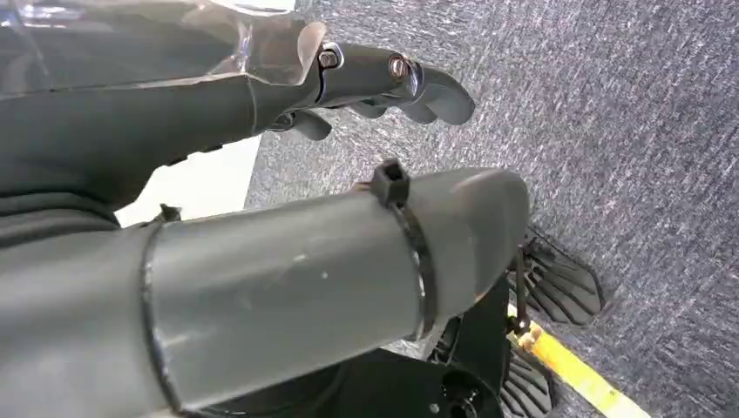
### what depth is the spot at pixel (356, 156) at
It's 92.9 centimeters away.

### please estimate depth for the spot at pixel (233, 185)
It's roughly 128.4 centimeters from the lens.

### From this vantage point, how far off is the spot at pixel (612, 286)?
54.7 centimeters or so.

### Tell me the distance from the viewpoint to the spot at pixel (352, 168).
About 94.6 centimeters from the camera.

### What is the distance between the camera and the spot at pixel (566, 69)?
57.7 centimeters from the camera.

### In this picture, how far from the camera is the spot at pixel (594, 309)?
I'd estimate 55.2 centimeters.

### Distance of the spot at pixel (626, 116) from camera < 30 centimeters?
No

